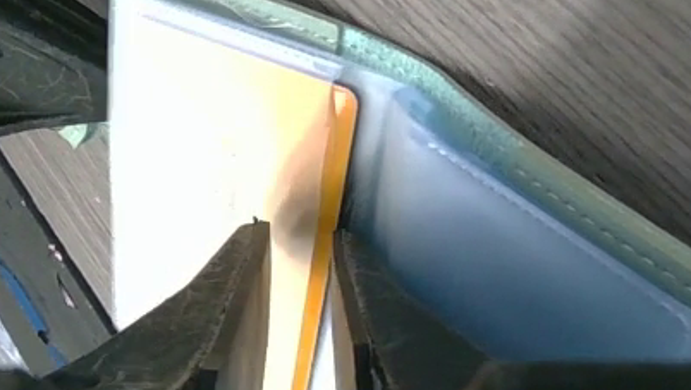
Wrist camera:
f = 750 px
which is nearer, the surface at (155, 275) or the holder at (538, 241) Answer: the holder at (538, 241)
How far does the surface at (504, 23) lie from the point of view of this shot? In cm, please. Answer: 11.2 cm
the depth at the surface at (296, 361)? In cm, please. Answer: 16.5 cm
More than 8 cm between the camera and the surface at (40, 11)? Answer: yep
